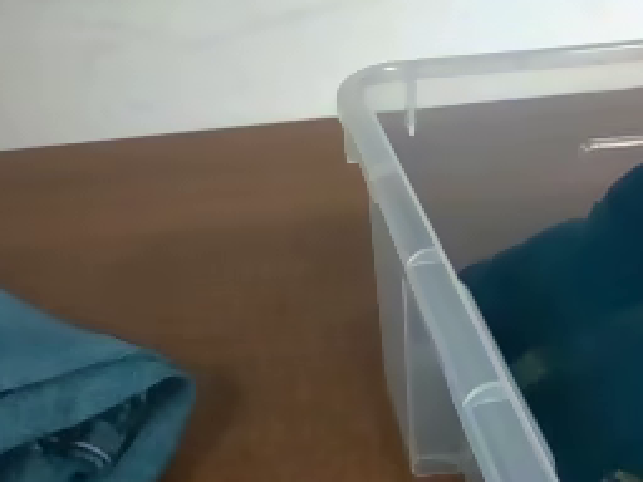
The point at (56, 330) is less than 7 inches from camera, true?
no

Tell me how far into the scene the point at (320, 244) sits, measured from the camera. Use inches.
Estimated at 18.8 inches.

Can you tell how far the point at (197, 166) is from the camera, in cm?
Roughly 57.3 centimeters.

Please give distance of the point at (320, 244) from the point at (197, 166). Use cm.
~14.1 centimeters

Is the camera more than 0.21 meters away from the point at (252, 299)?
yes

